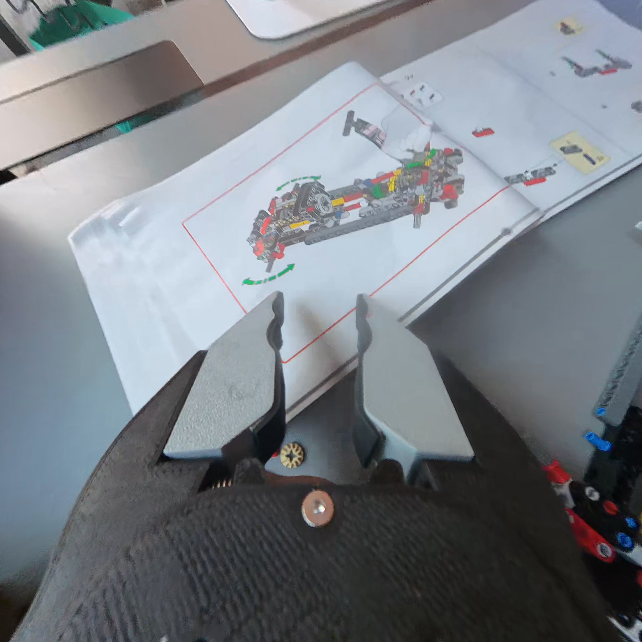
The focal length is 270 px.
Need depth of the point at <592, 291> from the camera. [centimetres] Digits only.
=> 17.4
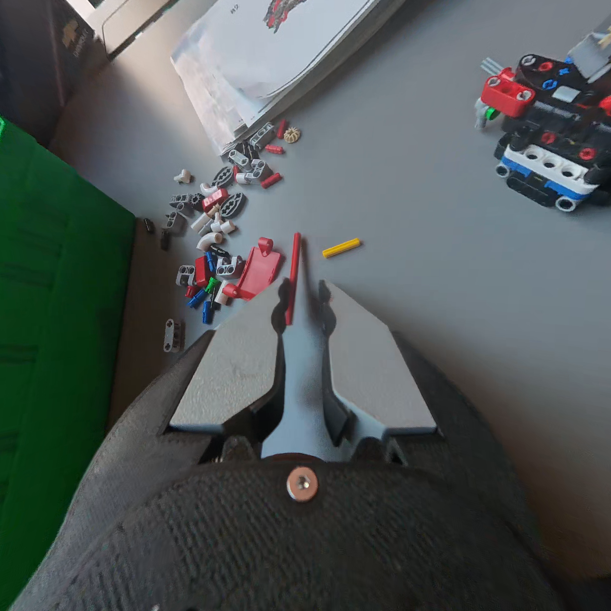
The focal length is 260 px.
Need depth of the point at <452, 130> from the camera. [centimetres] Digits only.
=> 15.3
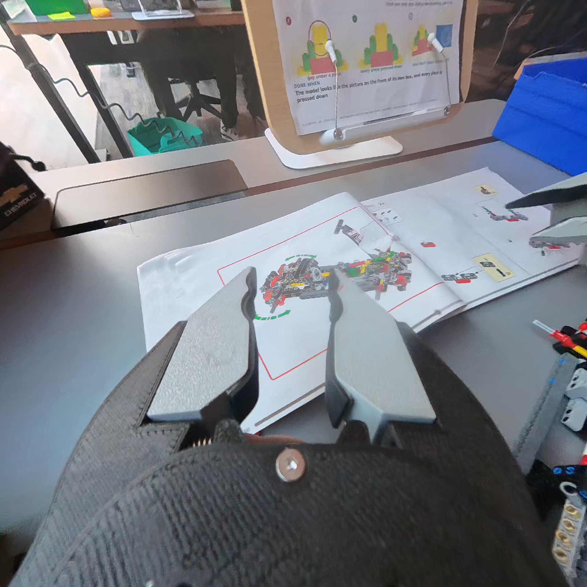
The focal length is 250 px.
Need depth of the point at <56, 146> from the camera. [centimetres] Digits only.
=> 185.3
